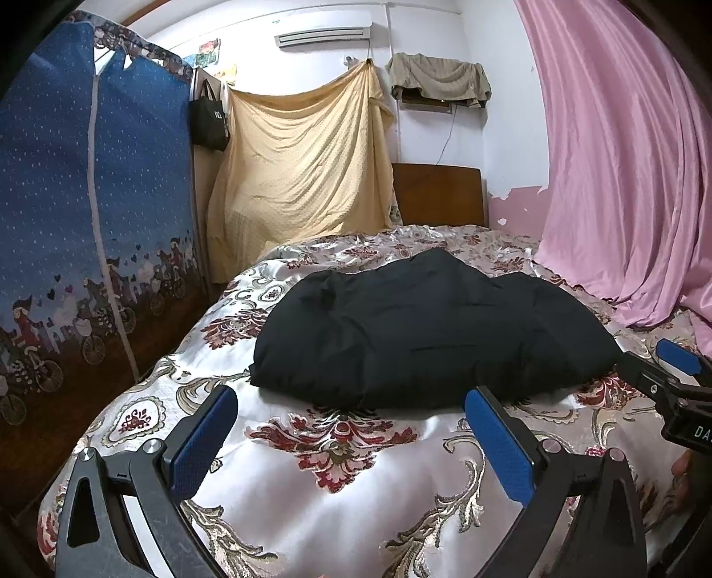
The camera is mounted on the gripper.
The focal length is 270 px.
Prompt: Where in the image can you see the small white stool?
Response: I don't see a small white stool.

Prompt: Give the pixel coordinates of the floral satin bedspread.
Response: <347, 480>

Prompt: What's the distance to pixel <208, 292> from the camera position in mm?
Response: Pixel <208, 292> sits about 1477 millimeters away.

